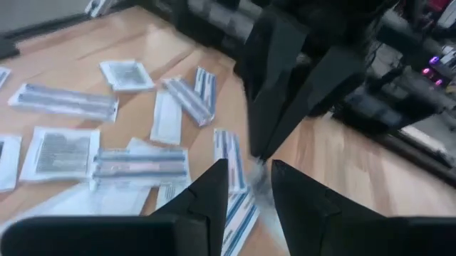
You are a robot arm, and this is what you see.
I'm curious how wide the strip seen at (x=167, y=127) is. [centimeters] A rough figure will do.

The strip seen at (x=167, y=127) has a width of 3 centimeters.

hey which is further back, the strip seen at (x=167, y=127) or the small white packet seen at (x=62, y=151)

Comparing the strip seen at (x=167, y=127) with the small white packet seen at (x=62, y=151), the object at greater depth is the strip.

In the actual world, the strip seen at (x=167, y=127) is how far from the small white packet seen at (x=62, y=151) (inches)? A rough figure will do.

The distance from the strip seen at (x=167, y=127) to the small white packet seen at (x=62, y=151) is 4 inches.

